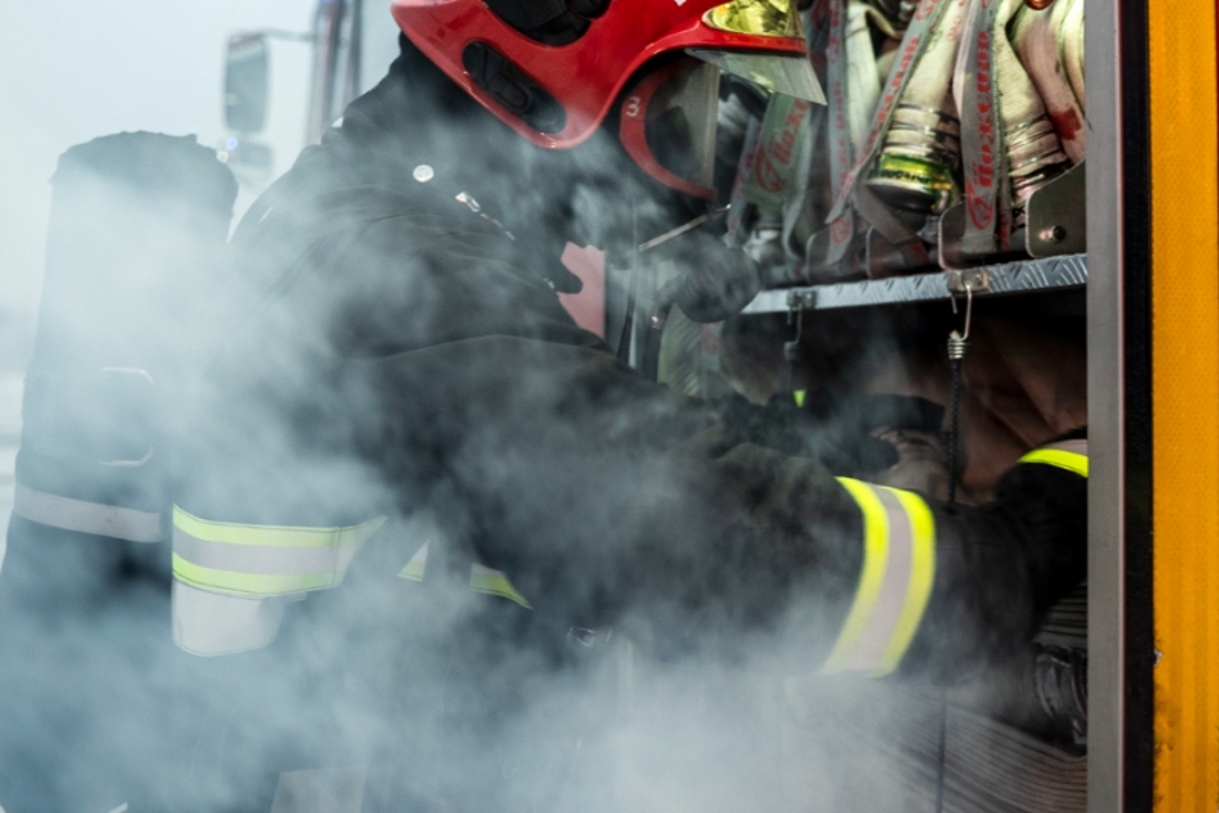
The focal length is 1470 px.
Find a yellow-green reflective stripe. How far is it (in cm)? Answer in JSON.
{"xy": [265, 533], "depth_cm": 104.8}
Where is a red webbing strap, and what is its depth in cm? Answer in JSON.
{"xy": [986, 94], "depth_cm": 129.2}
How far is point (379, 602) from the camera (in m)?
1.125
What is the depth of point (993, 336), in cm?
136.6
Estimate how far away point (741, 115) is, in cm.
176.0
